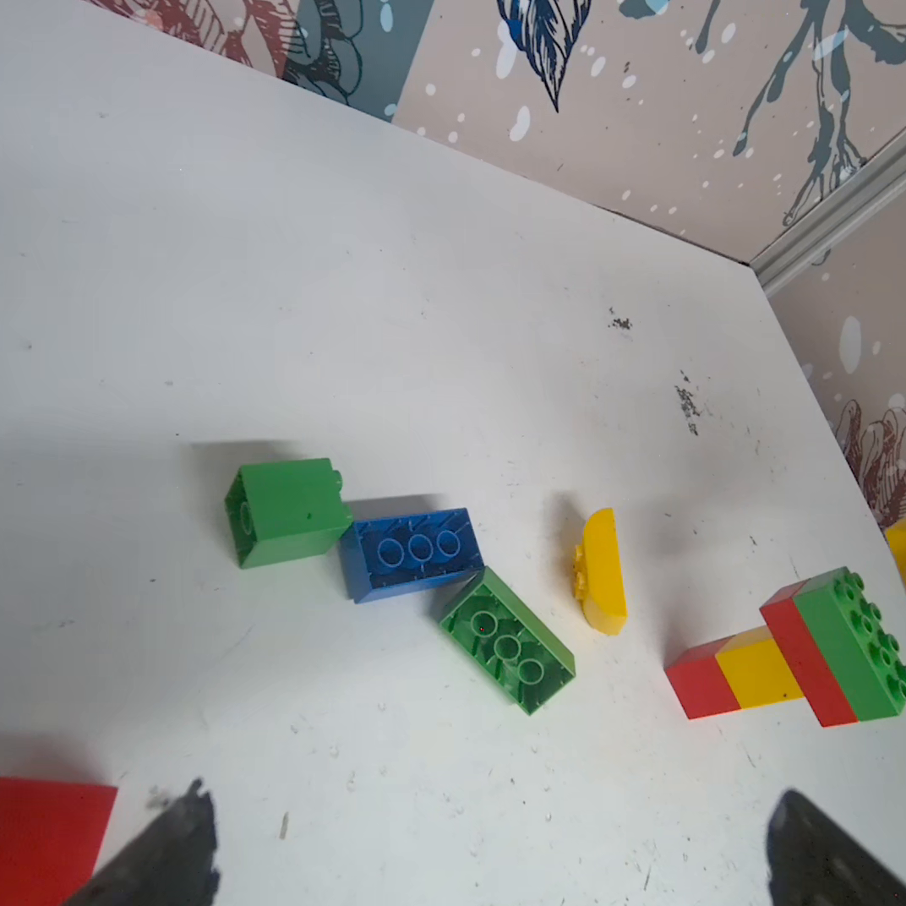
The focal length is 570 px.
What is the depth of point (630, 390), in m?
0.471
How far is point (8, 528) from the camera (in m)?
0.204
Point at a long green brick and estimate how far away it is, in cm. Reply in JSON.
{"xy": [505, 640], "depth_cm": 28.0}
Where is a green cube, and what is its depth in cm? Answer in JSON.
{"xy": [285, 515], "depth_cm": 23.0}
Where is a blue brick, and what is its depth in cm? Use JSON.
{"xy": [412, 552], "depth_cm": 27.9}
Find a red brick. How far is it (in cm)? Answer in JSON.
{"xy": [19, 866], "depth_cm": 15.0}
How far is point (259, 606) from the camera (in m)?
0.241
